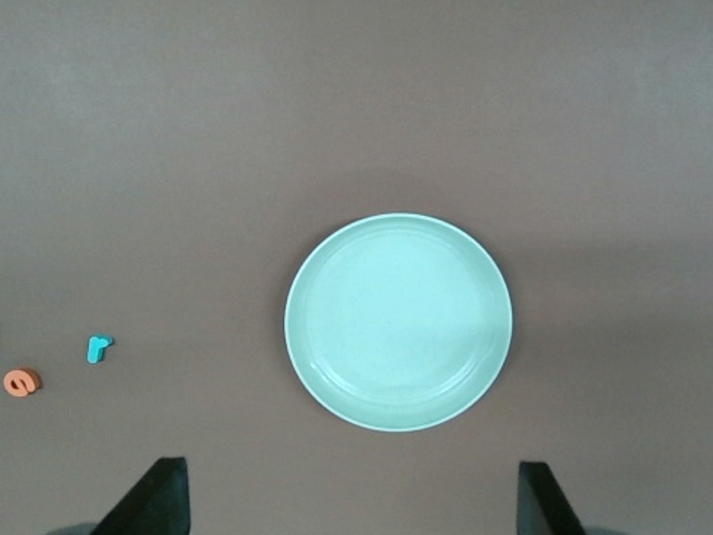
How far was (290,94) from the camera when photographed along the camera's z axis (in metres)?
0.476

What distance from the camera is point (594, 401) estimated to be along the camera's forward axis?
0.522m

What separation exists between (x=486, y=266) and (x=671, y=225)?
0.176 m

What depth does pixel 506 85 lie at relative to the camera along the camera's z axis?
1.541 feet

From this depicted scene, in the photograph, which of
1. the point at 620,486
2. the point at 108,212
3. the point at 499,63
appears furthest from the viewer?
the point at 620,486

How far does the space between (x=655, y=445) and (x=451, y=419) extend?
20.4 centimetres

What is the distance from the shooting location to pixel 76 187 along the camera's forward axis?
0.495 metres

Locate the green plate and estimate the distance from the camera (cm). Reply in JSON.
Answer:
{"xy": [400, 324], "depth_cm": 50.7}

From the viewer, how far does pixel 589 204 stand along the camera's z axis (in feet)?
1.598

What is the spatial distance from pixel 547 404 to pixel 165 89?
0.441m

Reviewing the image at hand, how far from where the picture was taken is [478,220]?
1.616 ft

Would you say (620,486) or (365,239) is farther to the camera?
(620,486)

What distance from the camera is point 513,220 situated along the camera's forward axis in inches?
19.36

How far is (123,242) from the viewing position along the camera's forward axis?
50.4 cm

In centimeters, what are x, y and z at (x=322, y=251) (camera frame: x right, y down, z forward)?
(-2.8, -1.4, 48.2)

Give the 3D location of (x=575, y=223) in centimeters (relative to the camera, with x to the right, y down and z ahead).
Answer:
(19.5, -3.9, 49.1)

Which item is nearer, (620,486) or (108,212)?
(108,212)

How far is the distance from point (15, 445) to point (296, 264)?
317mm
